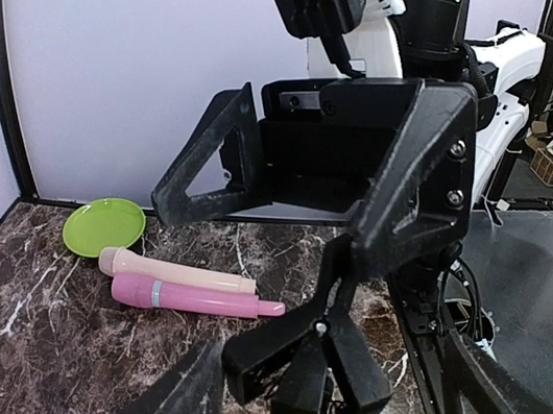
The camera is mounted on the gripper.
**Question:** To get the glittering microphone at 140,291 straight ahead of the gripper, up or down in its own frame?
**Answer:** down

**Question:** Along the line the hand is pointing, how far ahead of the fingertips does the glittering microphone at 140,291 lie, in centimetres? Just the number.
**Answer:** 23.9

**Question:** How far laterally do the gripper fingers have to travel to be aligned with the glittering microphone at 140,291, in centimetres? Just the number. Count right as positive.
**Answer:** -24.2

